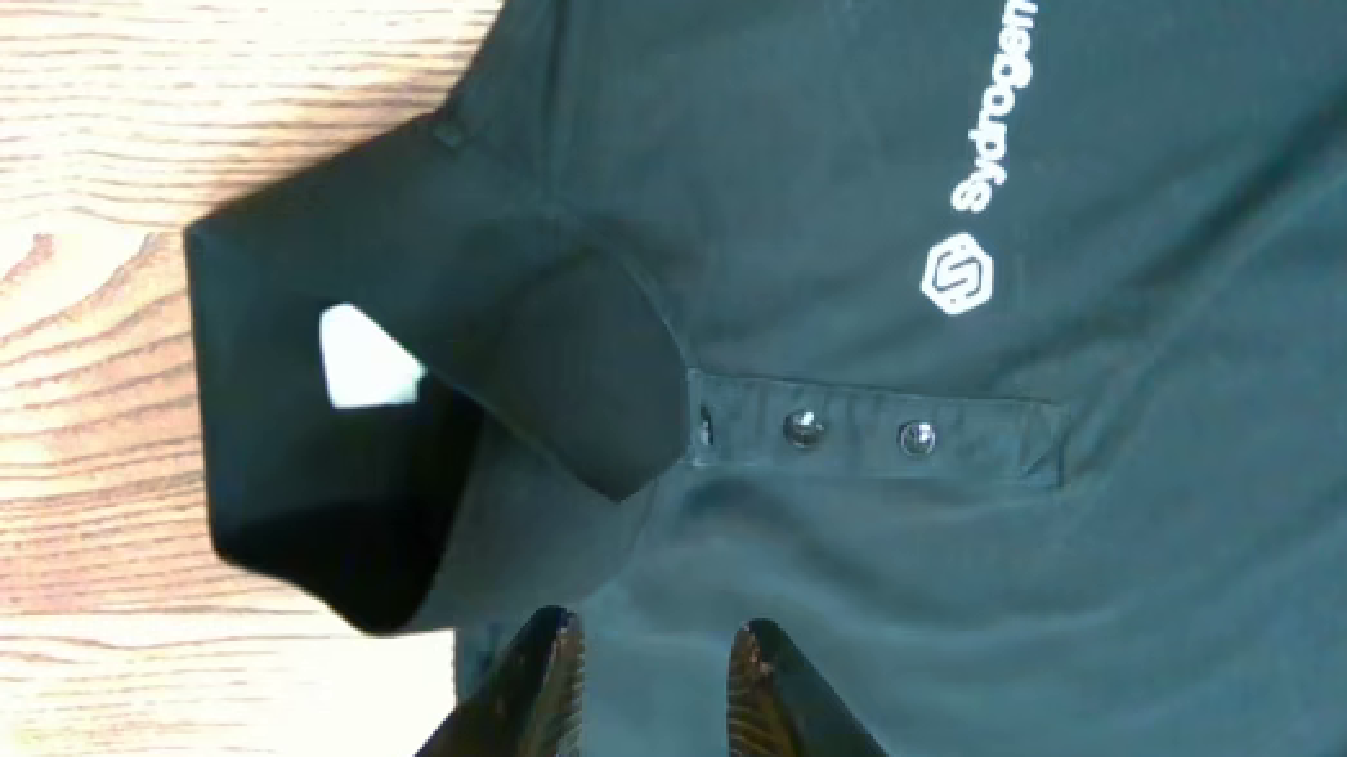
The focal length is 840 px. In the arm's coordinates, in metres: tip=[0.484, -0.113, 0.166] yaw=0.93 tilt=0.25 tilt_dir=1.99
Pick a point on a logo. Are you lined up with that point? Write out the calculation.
Logo: at (959, 261)
Going straight down, the gripper lands at: (592, 350)
Gap right in the picture ≈ 0.118 m
Gap up in the picture ≈ 0.023 m
Picture right, in the arm's axes = (cos(yaw), sin(yaw)) = (cos(0.93), sin(0.93)) = (0.598, 0.802)
Picture up, in the arm's axes = (-sin(yaw), cos(yaw)) = (-0.802, 0.598)
Move = gap right · picture right + gap up · picture up = 0.118 · (0.598, 0.802) + 0.023 · (-0.802, 0.598) = (0.052, 0.108) m
Goal = tip + move = (0.484, -0.113) + (0.052, 0.108) = (0.536, -0.005) m
Length of the move = √(0.052² + 0.108²) = 0.120 m
Lined up (within 0.02 m)? 0.120 ≥ 0.02, so no
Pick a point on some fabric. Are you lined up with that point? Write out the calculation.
Fabric: at (907, 248)
Going straight down, the gripper lands at: (592, 350)
Gap right in the picture ≈ 0.100 m
Gap up in the picture ≈ 0.028 m
Picture right, in the arm's axes = (cos(yaw), sin(yaw)) = (cos(0.93), sin(0.93)) = (0.598, 0.802)
Picture up, in the arm's axes = (-sin(yaw), cos(yaw)) = (-0.802, 0.598)
Move = gap right · picture right + gap up · picture up = 0.100 · (0.598, 0.802) + 0.028 · (-0.802, 0.598) = (0.037, 0.097) m
Goal = tip + move = (0.484, -0.113) + (0.037, 0.097) = (0.521, -0.016) m
Length of the move = √(0.037² + 0.097²) = 0.104 m
Lined up (within 0.02 m)? 0.104 ≥ 0.02, so no
